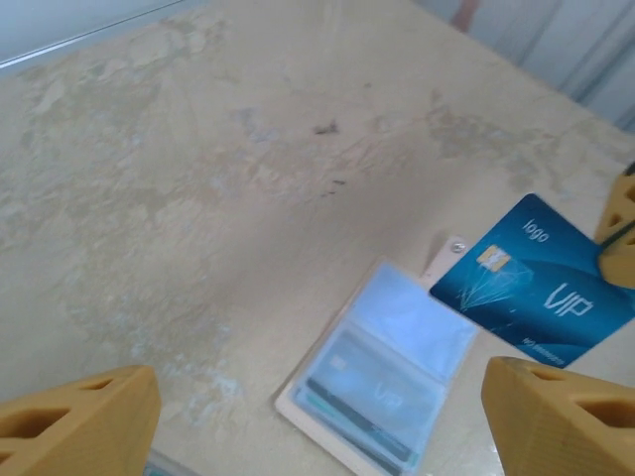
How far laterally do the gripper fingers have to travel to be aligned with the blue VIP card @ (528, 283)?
8.4cm right
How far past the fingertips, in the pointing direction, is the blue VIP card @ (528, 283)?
approximately 6.1cm
